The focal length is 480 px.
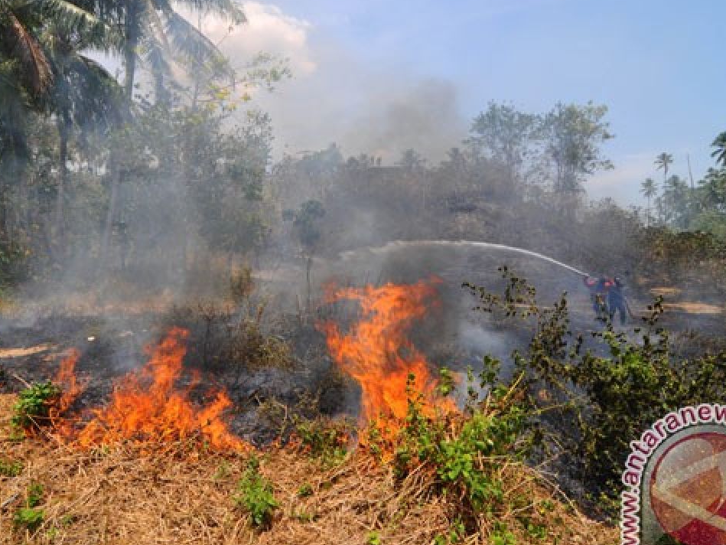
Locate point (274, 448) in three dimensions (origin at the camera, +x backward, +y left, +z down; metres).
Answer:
(-5.14, 0.97, 1.91)

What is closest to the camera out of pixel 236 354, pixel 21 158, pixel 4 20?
pixel 236 354

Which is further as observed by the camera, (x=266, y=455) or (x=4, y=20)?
(x=4, y=20)

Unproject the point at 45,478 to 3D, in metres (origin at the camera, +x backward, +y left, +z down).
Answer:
(-4.33, 2.99, 1.94)

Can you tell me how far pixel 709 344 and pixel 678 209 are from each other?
72.7 meters

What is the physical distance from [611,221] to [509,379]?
72.1 feet

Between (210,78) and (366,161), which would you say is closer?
(210,78)

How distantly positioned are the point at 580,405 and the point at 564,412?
1.28ft

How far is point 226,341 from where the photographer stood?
790cm

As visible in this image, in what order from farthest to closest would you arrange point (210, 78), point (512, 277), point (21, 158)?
point (210, 78)
point (21, 158)
point (512, 277)

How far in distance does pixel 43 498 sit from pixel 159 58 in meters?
17.5

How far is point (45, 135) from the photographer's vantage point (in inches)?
830

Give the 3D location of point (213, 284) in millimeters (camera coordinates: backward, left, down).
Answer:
(-14937, 4775, 377)

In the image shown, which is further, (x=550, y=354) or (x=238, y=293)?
(x=238, y=293)

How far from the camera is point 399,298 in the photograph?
11973 millimetres

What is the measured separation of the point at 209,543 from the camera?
12.5 ft

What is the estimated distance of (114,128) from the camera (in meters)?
15.9

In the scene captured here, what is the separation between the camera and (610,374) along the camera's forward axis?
185 inches

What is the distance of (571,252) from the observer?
2461cm

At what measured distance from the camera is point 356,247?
2318cm

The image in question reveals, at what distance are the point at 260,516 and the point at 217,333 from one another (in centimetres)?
501

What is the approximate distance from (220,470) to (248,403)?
1.43 metres

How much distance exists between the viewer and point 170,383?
239 inches
